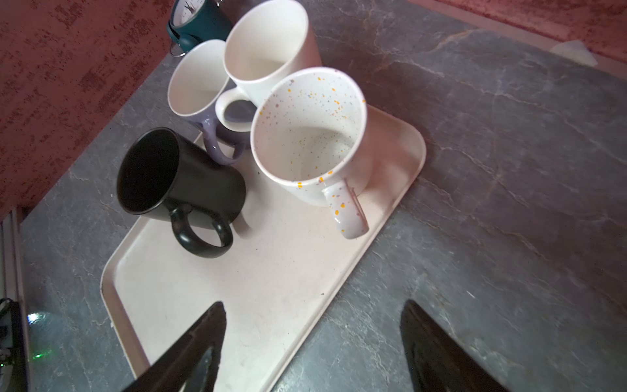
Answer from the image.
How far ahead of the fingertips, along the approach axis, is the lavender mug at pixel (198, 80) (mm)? 226 mm
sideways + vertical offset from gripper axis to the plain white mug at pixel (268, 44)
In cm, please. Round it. left by 4 cm, then up by 11 cm
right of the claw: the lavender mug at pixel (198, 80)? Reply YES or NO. NO
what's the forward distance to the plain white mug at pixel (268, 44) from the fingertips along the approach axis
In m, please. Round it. 0.19 m
